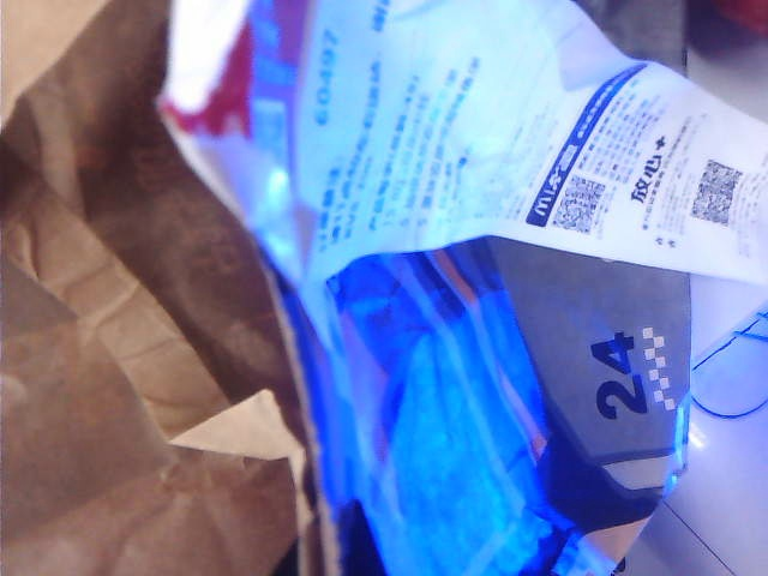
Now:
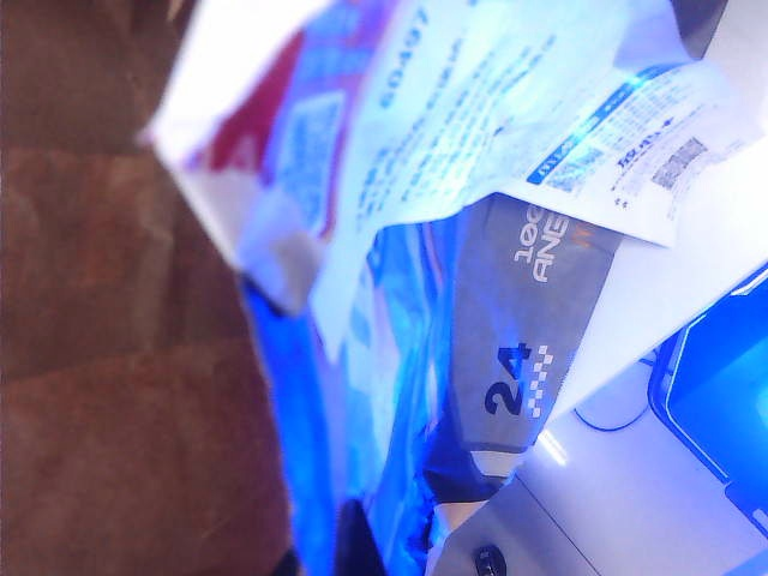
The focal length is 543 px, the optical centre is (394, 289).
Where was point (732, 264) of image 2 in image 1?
out of view
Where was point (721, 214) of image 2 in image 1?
out of view
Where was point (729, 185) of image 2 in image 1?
out of view
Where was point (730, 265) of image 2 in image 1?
out of view
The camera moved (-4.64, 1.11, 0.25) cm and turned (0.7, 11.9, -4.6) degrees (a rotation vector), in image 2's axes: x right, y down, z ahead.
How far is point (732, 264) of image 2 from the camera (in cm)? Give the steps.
Same point in image 1: out of view, so can't triangulate
Estimated depth ~ 29.6 cm
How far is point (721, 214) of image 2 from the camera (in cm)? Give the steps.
Same point in image 1: out of view, so can't triangulate
Estimated depth ~ 29.5 cm
